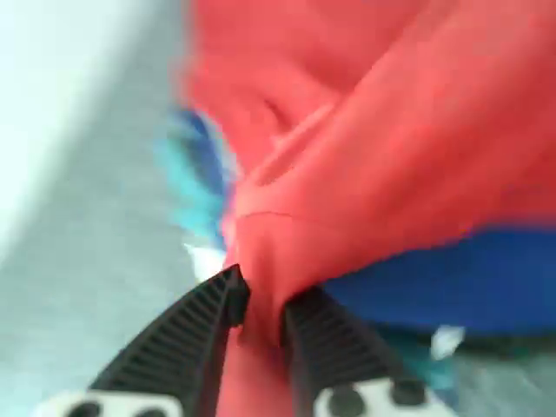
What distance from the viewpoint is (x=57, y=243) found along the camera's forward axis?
0.394m

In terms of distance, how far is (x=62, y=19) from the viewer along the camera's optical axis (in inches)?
13.33

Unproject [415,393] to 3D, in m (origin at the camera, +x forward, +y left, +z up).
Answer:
(0.075, -0.027, -0.035)

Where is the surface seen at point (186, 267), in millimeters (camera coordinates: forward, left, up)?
(325, 75, -48)

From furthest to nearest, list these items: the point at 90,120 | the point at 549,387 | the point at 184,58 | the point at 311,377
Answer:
the point at 90,120
the point at 184,58
the point at 549,387
the point at 311,377

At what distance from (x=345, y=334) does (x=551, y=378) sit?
0.616 feet

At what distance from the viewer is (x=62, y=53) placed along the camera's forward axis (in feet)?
1.178

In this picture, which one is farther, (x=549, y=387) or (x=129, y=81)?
(x=129, y=81)

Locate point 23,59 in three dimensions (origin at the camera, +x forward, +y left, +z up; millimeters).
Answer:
(337, 218, 129)

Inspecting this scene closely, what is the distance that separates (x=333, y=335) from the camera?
95mm

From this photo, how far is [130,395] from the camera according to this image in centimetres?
7.5

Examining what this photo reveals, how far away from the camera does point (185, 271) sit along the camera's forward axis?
324 mm

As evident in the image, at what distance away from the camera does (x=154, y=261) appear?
34.0 cm

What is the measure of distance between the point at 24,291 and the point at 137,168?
0.637 feet

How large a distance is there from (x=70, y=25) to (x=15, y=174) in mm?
163

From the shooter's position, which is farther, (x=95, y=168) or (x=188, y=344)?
(x=95, y=168)

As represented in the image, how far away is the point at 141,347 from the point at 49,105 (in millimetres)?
371

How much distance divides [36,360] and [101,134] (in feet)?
0.778

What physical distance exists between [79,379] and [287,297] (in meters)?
0.340

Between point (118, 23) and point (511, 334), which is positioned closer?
point (511, 334)

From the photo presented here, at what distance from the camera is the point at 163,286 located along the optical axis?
13.10 inches

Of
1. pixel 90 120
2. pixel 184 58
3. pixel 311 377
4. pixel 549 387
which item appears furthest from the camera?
pixel 90 120

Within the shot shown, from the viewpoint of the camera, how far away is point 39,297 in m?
0.401
